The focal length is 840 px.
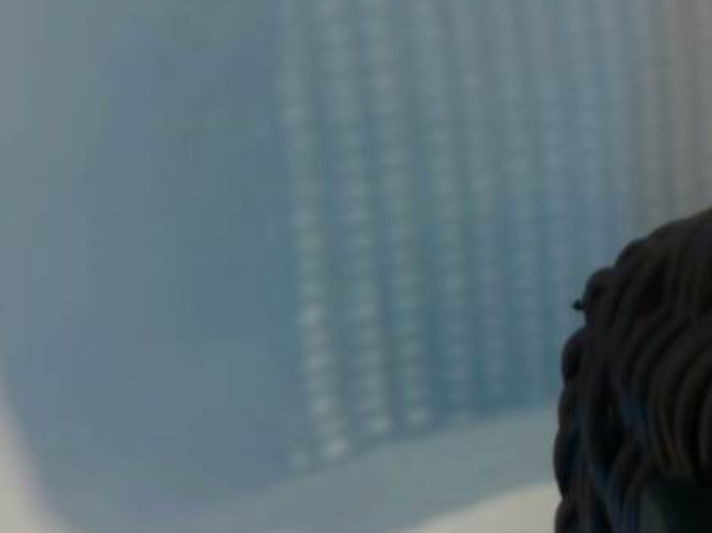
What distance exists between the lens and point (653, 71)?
8.63 inches

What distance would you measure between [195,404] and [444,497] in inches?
2.82

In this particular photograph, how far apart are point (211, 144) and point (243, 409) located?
0.065 meters

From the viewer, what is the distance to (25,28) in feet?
0.593

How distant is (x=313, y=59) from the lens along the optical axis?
198 mm

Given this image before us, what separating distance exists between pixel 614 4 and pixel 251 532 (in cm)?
16.0

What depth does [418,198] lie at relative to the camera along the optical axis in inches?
8.18

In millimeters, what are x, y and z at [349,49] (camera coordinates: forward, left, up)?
(199, 2, 51)

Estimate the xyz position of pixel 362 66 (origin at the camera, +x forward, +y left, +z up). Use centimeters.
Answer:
(20.0, -0.2, 4.7)

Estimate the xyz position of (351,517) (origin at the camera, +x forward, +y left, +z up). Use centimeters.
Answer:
(21.8, 0.1, -6.4)

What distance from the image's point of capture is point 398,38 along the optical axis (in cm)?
20.1

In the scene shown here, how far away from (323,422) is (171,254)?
56mm

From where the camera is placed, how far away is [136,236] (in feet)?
0.646

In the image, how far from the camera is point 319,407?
21.1cm

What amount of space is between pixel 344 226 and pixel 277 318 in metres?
0.028

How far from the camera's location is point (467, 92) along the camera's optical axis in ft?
0.677

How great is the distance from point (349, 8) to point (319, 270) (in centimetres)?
6.2

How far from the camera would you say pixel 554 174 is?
21.5cm
